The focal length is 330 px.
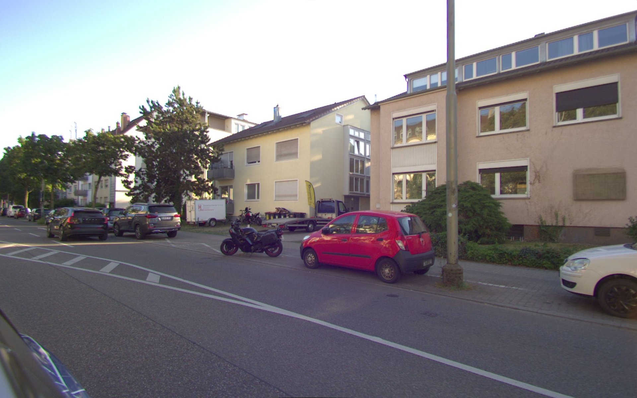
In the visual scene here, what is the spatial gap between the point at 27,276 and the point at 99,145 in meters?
19.4

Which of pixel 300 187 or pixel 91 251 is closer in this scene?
pixel 91 251

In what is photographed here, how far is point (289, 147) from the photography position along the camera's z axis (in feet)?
86.2

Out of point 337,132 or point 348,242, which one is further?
point 337,132

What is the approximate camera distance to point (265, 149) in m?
28.0

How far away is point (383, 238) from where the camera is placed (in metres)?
7.13

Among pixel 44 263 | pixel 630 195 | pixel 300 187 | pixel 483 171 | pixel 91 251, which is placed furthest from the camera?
pixel 300 187

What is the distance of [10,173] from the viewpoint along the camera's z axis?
140 ft

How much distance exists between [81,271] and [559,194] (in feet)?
58.4

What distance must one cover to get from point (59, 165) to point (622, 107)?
42.3 meters

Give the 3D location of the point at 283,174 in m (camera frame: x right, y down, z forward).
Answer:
(-2.41, -1.83, 26.41)

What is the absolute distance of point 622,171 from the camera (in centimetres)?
1329

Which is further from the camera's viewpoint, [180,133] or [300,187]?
[180,133]

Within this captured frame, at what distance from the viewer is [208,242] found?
15673 millimetres

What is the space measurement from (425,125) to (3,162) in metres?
62.5

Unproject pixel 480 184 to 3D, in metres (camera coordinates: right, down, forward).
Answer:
(7.60, -0.61, 15.08)

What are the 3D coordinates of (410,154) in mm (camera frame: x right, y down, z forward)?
(5325, -2343, 18219)

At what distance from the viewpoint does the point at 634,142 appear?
13.0 meters

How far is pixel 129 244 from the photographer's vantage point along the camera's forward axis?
15.0 meters

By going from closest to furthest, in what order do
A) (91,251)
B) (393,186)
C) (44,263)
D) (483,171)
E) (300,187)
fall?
(44,263)
(91,251)
(483,171)
(393,186)
(300,187)

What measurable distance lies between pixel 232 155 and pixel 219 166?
1691 mm

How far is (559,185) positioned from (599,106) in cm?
591

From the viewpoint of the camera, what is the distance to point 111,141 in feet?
75.0
